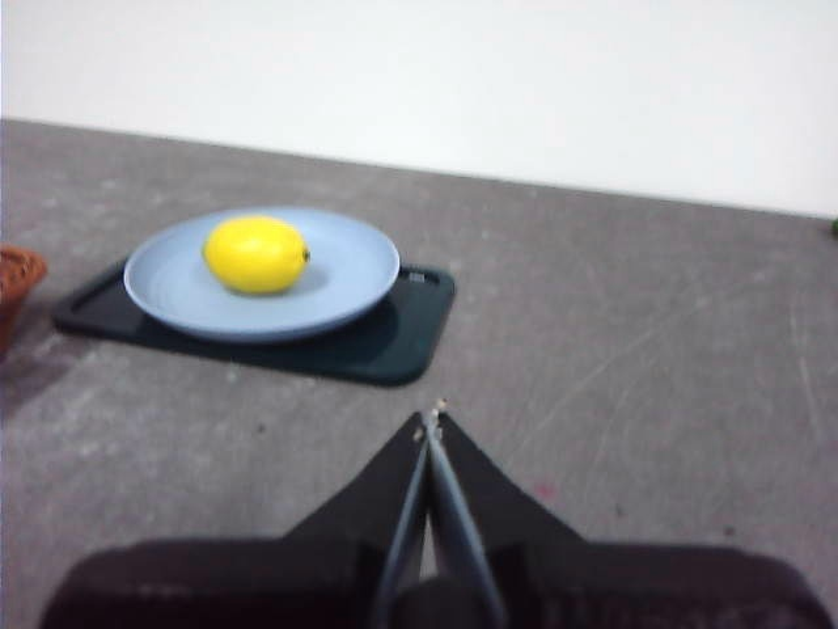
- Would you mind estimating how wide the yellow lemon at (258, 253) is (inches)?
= 2.9
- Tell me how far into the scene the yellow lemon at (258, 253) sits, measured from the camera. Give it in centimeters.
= 41.4
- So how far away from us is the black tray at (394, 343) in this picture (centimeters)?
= 40.8
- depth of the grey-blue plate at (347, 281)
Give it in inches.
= 18.4
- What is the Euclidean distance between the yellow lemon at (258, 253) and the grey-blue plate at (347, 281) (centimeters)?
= 7.8
